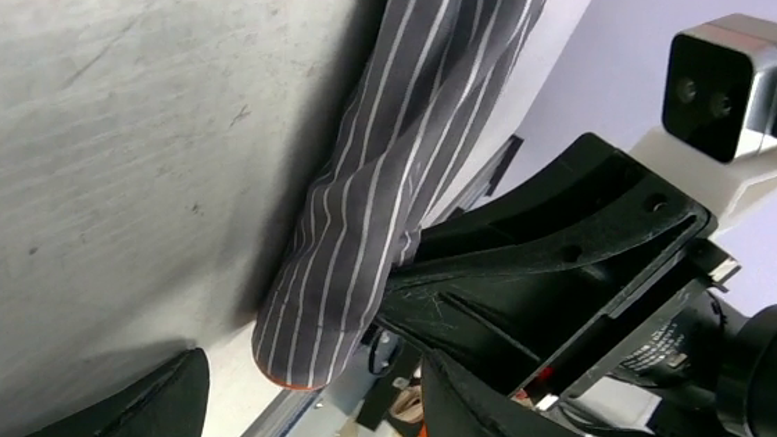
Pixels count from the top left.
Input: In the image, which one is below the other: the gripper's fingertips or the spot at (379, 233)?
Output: The gripper's fingertips.
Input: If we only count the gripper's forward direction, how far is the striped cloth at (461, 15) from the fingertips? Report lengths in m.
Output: Approximately 0.04 meters.
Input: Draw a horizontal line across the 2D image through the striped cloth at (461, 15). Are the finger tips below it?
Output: Yes.
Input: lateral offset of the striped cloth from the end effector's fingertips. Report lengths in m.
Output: 0.03 meters to the right.
